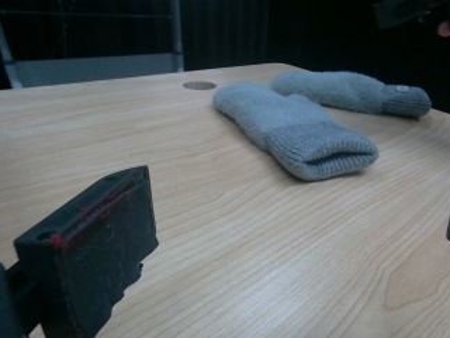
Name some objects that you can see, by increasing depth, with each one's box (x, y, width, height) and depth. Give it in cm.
- gray knit mitten: [214, 83, 164, 97]; 25.8 cm
- gray knit mitten: [270, 70, 162, 47]; 41.2 cm

